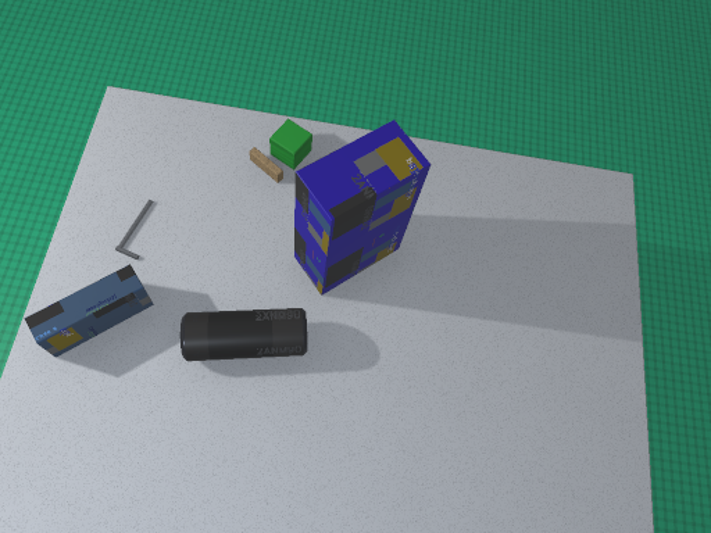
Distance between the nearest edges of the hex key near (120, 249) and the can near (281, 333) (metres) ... 0.104
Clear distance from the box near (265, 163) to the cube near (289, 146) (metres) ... 0.015
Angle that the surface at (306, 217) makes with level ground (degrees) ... 90
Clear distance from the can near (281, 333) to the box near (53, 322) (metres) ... 0.046
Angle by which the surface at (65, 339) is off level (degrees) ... 90
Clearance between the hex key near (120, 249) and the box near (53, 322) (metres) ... 0.029
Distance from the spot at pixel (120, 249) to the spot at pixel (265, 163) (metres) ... 0.204
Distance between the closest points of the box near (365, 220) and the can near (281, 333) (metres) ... 0.035
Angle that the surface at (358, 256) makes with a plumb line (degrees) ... 0
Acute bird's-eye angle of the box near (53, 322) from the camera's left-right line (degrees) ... 34
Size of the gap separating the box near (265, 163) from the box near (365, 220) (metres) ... 0.097
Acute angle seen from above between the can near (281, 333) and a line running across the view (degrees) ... 4
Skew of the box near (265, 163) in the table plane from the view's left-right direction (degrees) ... 41
